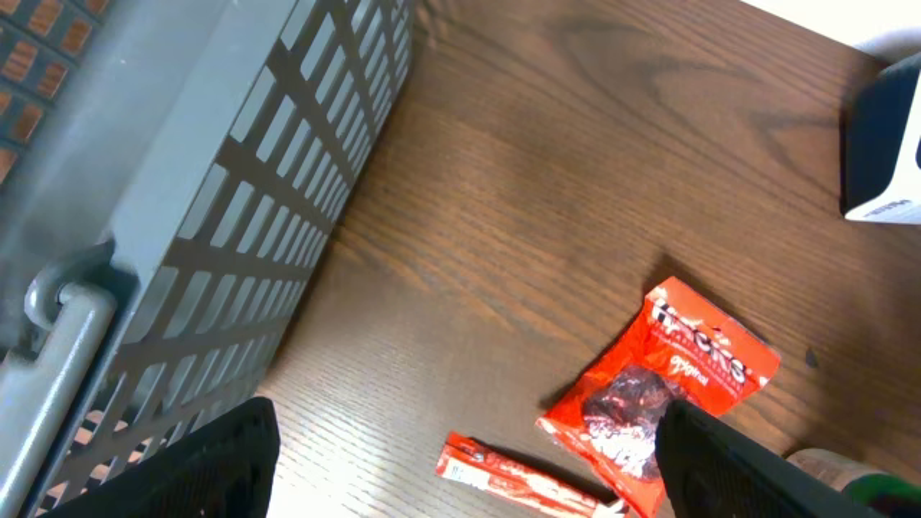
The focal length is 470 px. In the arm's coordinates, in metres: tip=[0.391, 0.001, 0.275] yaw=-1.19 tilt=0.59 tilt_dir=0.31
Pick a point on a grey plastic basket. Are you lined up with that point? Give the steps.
Grey plastic basket: pixel (190, 163)
Spot straight below the gripper: (445, 348)
Offset right in the picture ≈ -0.068 m
Offset up in the picture ≈ 0.061 m
Picture right, in the arm's axes = (cos(yaw), sin(yaw)) = (cos(-1.19), sin(-1.19)) = (0.372, -0.928)
Picture up, in the arm's axes = (-sin(yaw), cos(yaw)) = (0.928, 0.372)
Move = offset right × picture right + offset up × picture up = -0.068 × (0.372, -0.928) + 0.061 × (0.928, 0.372) = (0.031, 0.086) m
Goal = tip + move = (0.391, 0.001) + (0.031, 0.086) = (0.422, 0.087) m
Length of the move = √(0.031² + 0.086²) = 0.091 m
Lined up (within 0.02 m)? 0.091 ≥ 0.02, so no
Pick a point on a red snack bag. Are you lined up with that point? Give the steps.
Red snack bag: pixel (685, 354)
Spot straight below the gripper: (445, 348)
Offset right in the picture ≈ 0.179 m
Offset up in the picture ≈ -0.002 m
Picture right, in the arm's axes = (cos(yaw), sin(yaw)) = (cos(-1.19), sin(-1.19)) = (0.372, -0.928)
Picture up, in the arm's axes = (-sin(yaw), cos(yaw)) = (0.928, 0.372)
Move = offset right × picture right + offset up × picture up = 0.179 × (0.372, -0.928) + (-0.002) × (0.928, 0.372) = (0.065, -0.167) m
Goal = tip + move = (0.391, 0.001) + (0.065, -0.167) = (0.456, -0.166) m
Length of the move = √(0.065² + (-0.167)²) = 0.179 m
Lined up (within 0.02 m)? 0.179 ≥ 0.02, so no
